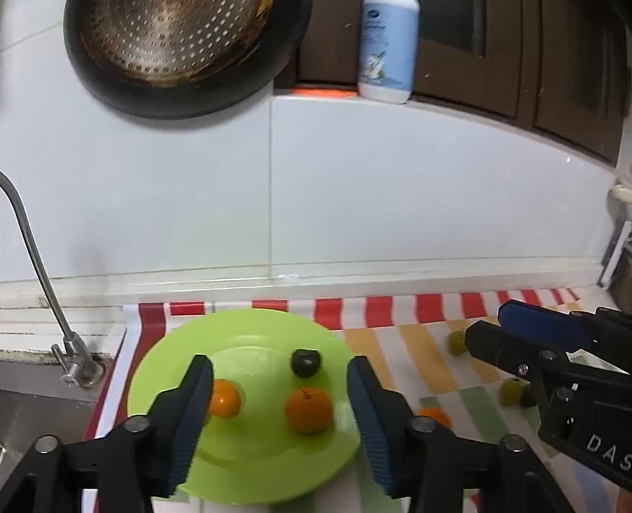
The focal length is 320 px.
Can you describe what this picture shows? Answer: A black robot gripper reaches towards a lime green plate with small orange and dark round items on a colourful checked cloth, beside a kitchen sink, with a pan hanging on the white tiled wall and a second robot arm at the right.
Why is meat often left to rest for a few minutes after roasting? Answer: Resting helps the meat keep its juices when it is cut.
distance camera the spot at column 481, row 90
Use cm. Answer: 36.8 cm
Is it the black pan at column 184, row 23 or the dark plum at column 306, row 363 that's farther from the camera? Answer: The dark plum
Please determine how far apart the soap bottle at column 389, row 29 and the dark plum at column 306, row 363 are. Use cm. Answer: 34.0 cm
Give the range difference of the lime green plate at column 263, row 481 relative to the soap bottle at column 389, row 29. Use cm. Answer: -6.8 cm
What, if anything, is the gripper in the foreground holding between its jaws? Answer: Nothing, it looks empty
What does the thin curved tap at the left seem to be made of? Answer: Shiny metal
